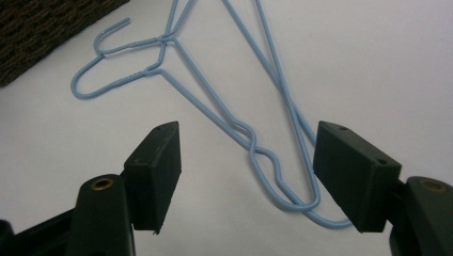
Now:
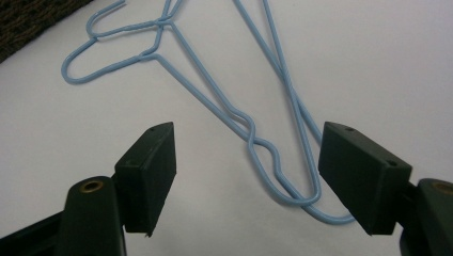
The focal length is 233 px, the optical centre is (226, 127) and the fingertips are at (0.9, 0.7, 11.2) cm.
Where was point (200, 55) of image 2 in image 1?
[202, 69]
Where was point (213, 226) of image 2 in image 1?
[217, 233]
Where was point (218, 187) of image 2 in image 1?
[222, 195]
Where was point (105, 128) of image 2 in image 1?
[112, 140]
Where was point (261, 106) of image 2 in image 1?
[261, 116]
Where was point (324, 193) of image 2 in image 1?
[323, 198]
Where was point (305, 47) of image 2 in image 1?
[301, 58]
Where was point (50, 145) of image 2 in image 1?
[61, 158]
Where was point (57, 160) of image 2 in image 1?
[67, 171]
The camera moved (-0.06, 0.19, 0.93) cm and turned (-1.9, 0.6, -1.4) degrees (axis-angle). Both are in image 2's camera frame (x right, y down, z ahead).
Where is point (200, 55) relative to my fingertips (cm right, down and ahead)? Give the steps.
In image 1: (202, 69)
Lens distortion: small
Corrected for the turn = (202, 69) rotated by (1.9, -0.6, 1.4) degrees = (201, 60)
Disparity in y = 60 − 55 = 5 px, too small to triangulate
Depth by eye ≈ 22.6 cm
Right of the camera = (x − centre x) × depth ÷ focal length = (200 − 226) × 22.6 ÷ 233 = -2.5 cm
Down from the camera = (y − centre y) × depth ÷ focal length = (55 − 127) × 22.6 ÷ 233 = -7.0 cm
From the fingertips = (right, down, depth) − fingertips = (-2.5, -7.0, 22.6) − (0.9, 0.7, 11.2) = (-3.4, -7.7, 11.4) cm
Between the fingers? no
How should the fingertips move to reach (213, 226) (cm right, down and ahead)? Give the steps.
In image 1: (217, 233)
Lens distortion: small
Corrected for the turn = (217, 233) rotated by (1.9, -0.6, 1.4) degrees = (212, 224)
Disparity in y = 224 − 226 = -2 px, too small to triangulate
Depth by eye ≈ 15.7 cm
Right of the camera = (x − centre x) × depth ÷ focal length = (213 − 226) × 15.7 ÷ 233 = -0.9 cm
Down from the camera = (y − centre y) × depth ÷ focal length = (226 − 127) × 15.7 ÷ 233 = 6.7 cm
From the fingertips = (right, down, depth) − fingertips = (-0.9, 6.7, 15.7) − (0.9, 0.7, 11.2) = (-1.8, 6.0, 4.5) cm
Between the fingers? no
